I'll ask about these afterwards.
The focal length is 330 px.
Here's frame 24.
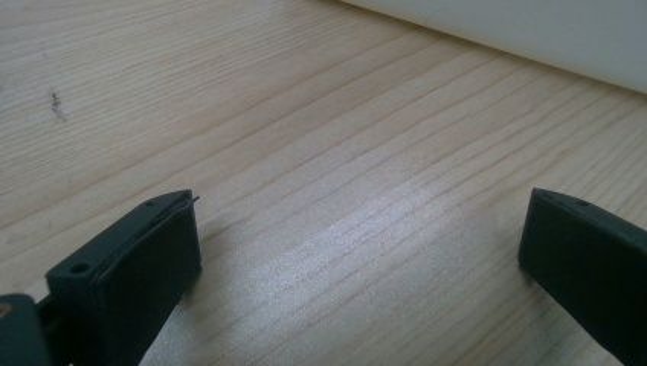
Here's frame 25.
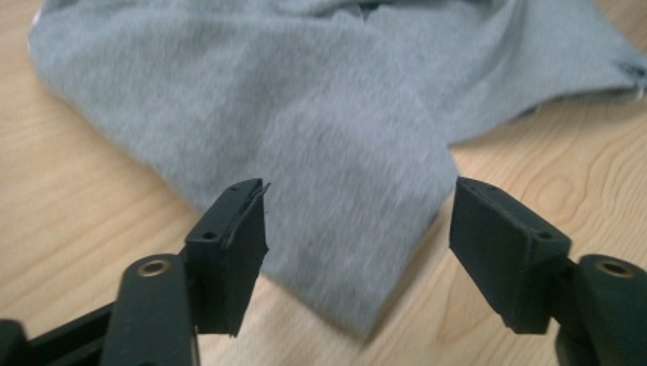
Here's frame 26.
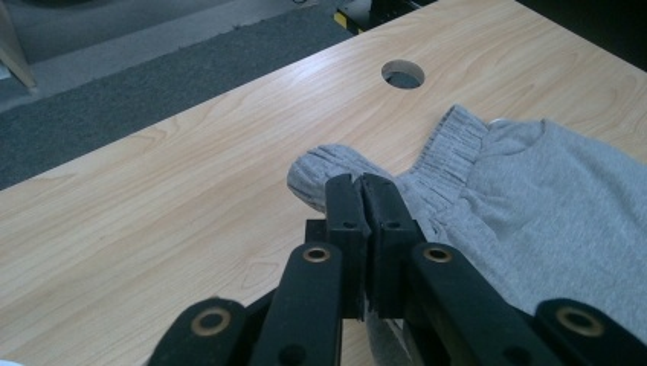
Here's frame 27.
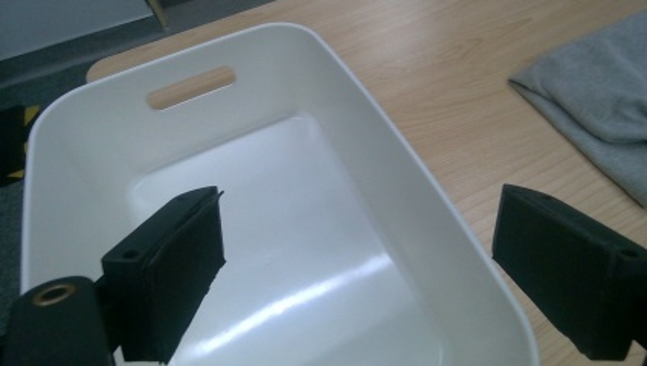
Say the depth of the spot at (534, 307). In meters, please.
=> About 0.229 meters from the camera.
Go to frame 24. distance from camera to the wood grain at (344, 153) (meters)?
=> Looks like 0.114 meters.
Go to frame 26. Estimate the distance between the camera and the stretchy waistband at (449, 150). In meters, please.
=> The stretchy waistband at (449, 150) sits about 0.311 meters away.
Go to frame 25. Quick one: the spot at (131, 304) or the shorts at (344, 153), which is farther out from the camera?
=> The more distant is the shorts at (344, 153).
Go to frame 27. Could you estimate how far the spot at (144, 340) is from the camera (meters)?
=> 0.065 meters from the camera.
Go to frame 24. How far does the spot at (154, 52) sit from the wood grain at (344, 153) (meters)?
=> Roughly 0.090 meters.
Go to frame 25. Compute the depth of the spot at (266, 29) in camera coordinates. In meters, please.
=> 0.167 meters, roughly.
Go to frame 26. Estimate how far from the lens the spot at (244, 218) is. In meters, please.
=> 0.271 meters, roughly.
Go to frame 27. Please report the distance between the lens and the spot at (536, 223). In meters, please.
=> Somewhere near 0.079 meters.
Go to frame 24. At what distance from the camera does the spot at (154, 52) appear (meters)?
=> Estimated at 0.135 meters.
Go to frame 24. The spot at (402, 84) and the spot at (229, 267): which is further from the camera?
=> Looks like the spot at (402, 84).
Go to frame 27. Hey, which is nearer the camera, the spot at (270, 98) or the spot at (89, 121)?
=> The spot at (89, 121) is closer.
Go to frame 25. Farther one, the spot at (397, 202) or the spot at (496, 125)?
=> The spot at (496, 125) sits farther back.
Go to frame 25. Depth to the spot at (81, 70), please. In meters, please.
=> Depth: 0.167 meters.
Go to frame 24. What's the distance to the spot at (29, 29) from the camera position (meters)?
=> Somewhere near 0.141 meters.
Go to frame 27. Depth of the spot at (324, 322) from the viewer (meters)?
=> 0.232 meters, roughly.
